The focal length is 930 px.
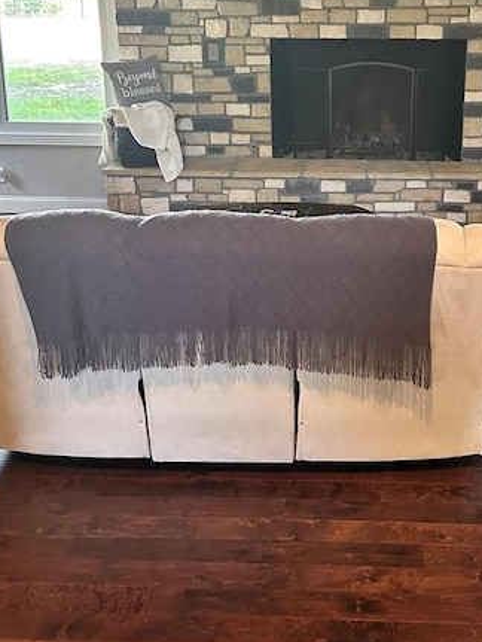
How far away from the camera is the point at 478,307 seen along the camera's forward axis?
286 cm

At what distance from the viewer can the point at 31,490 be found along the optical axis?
10.6ft

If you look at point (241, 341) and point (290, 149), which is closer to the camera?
point (241, 341)

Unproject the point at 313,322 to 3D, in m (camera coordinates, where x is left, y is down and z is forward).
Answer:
(-0.23, 0.00, 2.91)

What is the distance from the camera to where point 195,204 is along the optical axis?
6304 millimetres

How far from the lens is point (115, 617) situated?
2588 millimetres

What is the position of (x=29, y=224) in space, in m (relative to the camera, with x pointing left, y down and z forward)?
(0.65, -0.30, 2.90)

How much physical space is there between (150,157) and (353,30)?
62.8 inches

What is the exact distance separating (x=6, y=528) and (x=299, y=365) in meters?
1.05

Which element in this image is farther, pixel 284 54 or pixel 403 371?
pixel 284 54

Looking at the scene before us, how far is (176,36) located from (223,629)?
456 cm

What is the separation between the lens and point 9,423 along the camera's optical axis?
3290mm

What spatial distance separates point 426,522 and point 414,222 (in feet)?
3.08

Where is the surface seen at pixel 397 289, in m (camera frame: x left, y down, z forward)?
(-0.48, -0.10, 2.83)

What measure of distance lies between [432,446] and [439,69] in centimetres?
378

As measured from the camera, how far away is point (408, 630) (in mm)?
2455

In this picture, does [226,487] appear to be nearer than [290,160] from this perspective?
Yes

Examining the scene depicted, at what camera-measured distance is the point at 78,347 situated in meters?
3.03

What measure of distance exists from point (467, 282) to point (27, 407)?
5.04 feet

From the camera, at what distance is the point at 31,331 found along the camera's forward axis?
309cm

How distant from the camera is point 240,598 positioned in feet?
8.63
